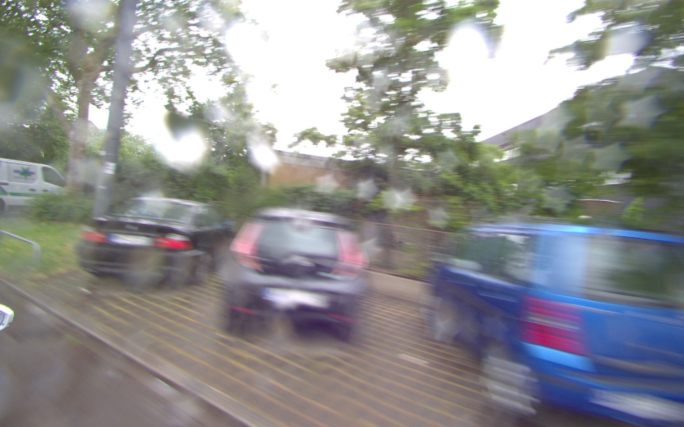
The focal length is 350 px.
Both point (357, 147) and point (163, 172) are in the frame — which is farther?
point (357, 147)

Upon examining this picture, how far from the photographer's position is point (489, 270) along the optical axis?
3847 millimetres

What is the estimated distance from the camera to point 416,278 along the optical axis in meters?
8.97

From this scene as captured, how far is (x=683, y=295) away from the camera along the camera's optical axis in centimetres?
302

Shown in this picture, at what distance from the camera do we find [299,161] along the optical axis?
20.1 m

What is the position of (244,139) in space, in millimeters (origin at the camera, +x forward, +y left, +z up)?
(16413, 4632, 3759)

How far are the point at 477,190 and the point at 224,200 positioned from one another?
11660 mm

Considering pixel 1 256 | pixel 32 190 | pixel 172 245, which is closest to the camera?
pixel 172 245

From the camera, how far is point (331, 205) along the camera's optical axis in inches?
403

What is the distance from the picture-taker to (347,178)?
17845 millimetres

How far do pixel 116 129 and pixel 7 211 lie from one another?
17.0 ft

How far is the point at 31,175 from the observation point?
480 inches

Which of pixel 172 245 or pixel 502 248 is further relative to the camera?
pixel 172 245

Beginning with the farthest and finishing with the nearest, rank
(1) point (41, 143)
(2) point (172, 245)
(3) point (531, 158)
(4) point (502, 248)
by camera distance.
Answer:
(1) point (41, 143)
(3) point (531, 158)
(2) point (172, 245)
(4) point (502, 248)

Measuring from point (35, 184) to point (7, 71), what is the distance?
4.85 meters

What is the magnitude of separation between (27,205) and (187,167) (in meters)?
4.95

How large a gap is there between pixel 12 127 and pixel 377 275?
3170 centimetres

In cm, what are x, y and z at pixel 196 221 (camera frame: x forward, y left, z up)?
(542, 227, 2)

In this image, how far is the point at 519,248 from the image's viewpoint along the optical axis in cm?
377

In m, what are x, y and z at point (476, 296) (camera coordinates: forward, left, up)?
(3.76, -1.42, -0.76)

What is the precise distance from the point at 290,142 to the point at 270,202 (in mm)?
7916

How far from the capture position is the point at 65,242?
7.98 meters
